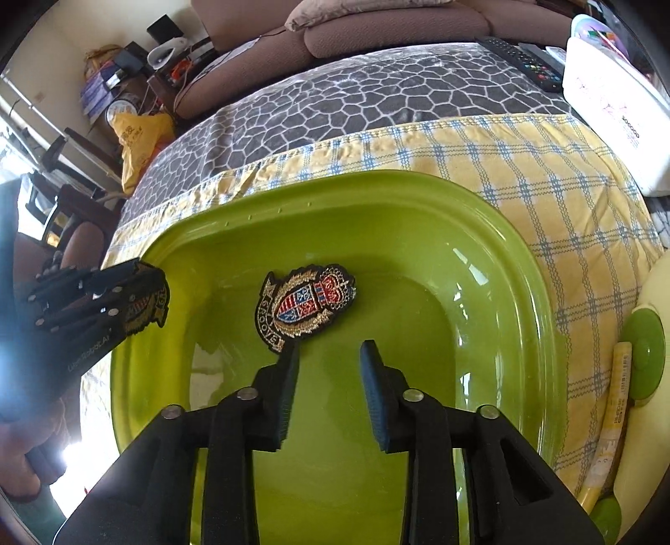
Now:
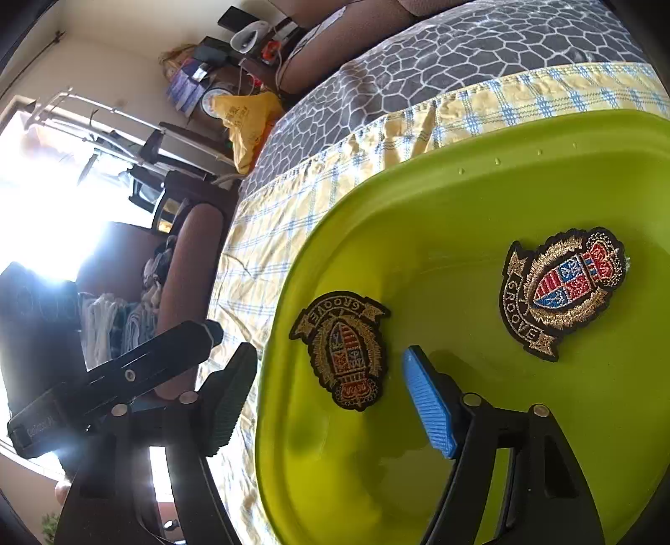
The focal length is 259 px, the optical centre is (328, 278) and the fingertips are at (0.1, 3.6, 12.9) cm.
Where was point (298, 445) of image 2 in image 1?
[138, 414]
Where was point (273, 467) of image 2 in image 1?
[124, 428]
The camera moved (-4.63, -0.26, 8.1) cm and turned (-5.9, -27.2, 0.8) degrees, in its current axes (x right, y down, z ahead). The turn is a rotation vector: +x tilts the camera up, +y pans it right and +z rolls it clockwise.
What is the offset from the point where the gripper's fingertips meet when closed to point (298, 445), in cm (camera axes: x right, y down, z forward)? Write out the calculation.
Same point in image 1: (138, 414)
Lens distortion: too large to triangulate
Depth by eye: about 12.8 cm
Right of the camera: about -1.8 cm
Down from the camera: about 9.8 cm
From the fingertips = (right, down, depth) - fingertips = (-1.8, 9.8, 12.8) - (0.1, 3.6, 12.9) = (-1.9, 6.2, -0.1) cm
Between the fingers? no
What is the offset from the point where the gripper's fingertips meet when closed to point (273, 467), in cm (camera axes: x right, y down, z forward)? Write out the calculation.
Same point in image 1: (124, 428)
Lens distortion: too large to triangulate
Depth by eye: about 11.8 cm
Right of the camera: about -3.2 cm
Down from the camera: about 10.9 cm
From the fingertips = (right, down, depth) - fingertips = (-3.2, 10.9, 11.8) - (0.1, 3.6, 12.9) = (-3.3, 7.3, -1.1) cm
Between the fingers? no
